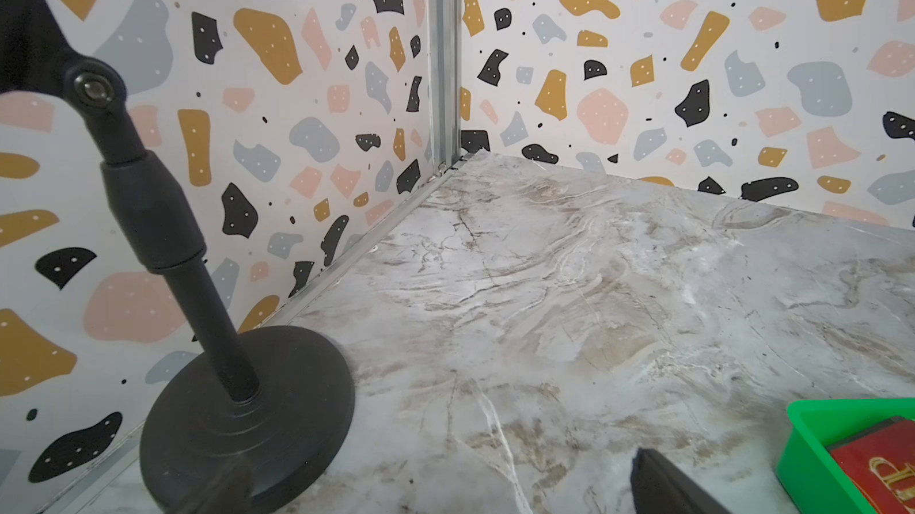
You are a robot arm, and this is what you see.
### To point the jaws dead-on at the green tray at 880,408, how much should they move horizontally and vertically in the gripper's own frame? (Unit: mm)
214 millimetres to the right; 59 millimetres down

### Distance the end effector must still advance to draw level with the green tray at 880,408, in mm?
approx. 74 millimetres

